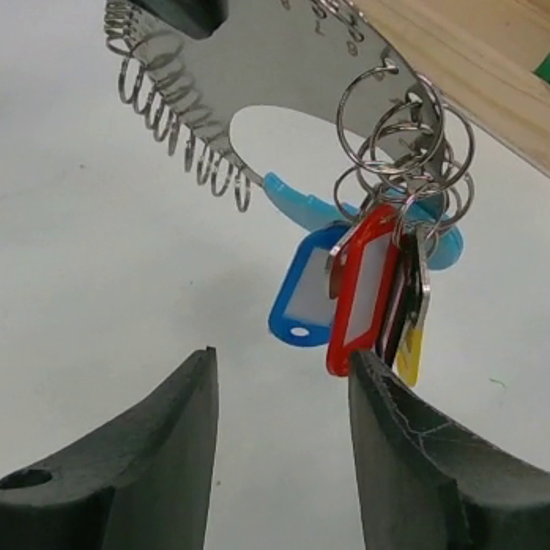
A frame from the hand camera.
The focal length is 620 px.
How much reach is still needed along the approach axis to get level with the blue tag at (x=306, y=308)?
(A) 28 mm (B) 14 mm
(A) 28 mm
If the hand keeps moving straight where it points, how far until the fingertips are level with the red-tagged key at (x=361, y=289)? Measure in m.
0.013 m
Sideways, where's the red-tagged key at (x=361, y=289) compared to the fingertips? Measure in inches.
right: 0.7 in
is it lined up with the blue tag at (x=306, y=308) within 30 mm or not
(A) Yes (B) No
(A) Yes
